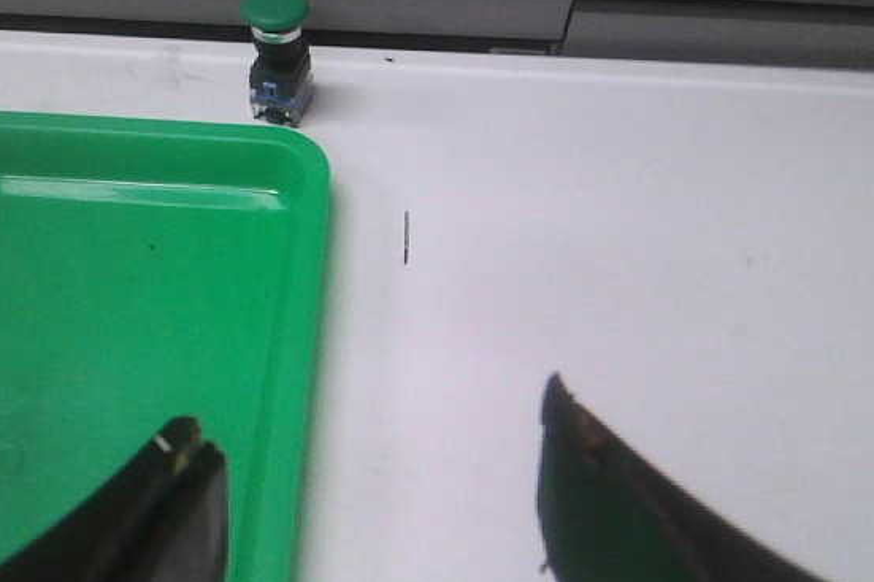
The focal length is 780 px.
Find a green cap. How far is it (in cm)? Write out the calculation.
Location: (273, 7)
Endpoints: (243, 8), (308, 8)
Apparent size = 308 - 243 = 65 px
Physical size ≈ 3.6 cm
Distance from the camera = focal length × physical size / apparent size = 780 × 3.6 / 65 = 43.2 cm
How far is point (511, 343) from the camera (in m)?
0.390
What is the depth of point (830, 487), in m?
0.346
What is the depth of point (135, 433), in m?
0.352
